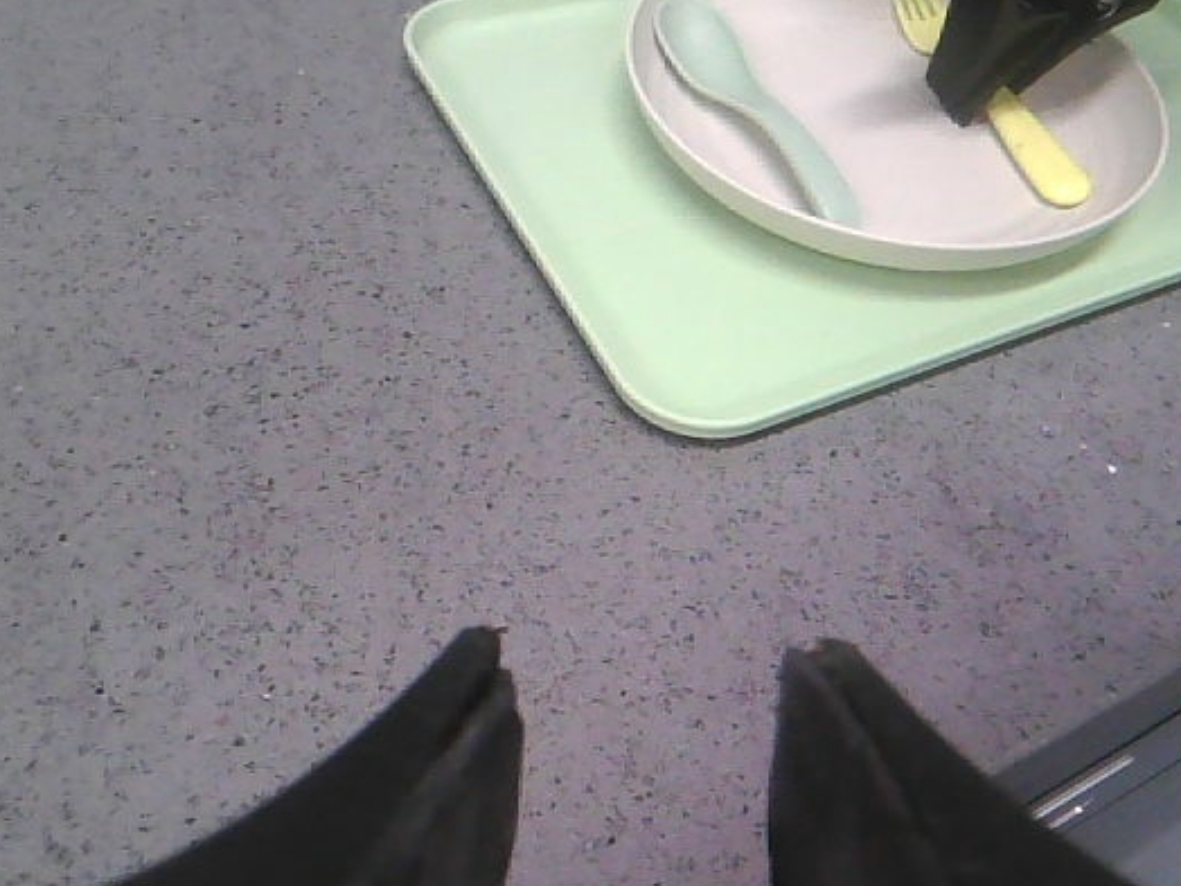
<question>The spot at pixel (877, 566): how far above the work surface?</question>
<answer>0 centimetres</answer>
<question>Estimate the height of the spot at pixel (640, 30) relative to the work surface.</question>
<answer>2 centimetres</answer>
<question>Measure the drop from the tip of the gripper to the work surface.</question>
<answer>17 centimetres</answer>
